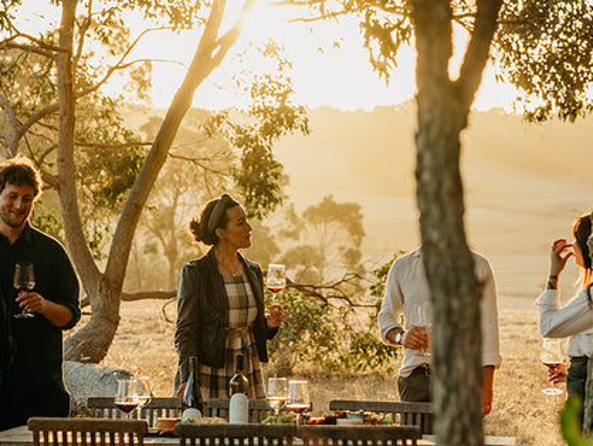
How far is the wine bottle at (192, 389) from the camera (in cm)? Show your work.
Edges: (191, 357), (191, 421)
Actual span ≈ 33.2 cm
Span in the image = 421 − 357 = 64 px
Focal length ≈ 1150 px
Distance = focal length × actual span ÷ span in the image = 1150 × 33.2 ÷ 64 = 596.6 cm
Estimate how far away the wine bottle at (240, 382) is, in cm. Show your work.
Edges: (240, 350), (239, 423)
Actual span ≈ 34.3 cm
Span in the image = √((240 − 239)² + (423 − 350)²) = 73 px
Distance = focal length × actual span ÷ span in the image = 1150 × 34.3 ÷ 73 = 540.3 cm
